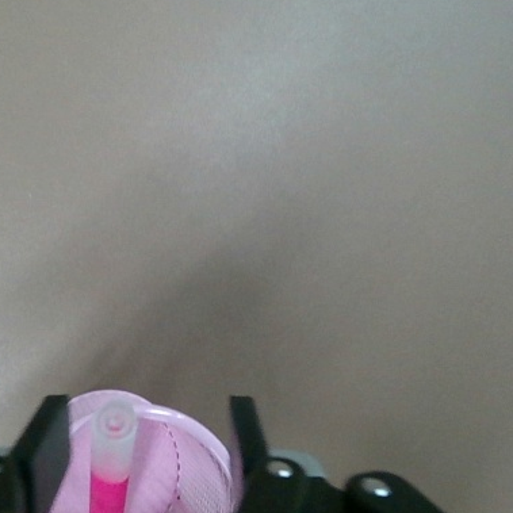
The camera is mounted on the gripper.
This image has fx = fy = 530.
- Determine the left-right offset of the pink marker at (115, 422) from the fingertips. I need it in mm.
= left 12
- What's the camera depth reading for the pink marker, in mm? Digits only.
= 181
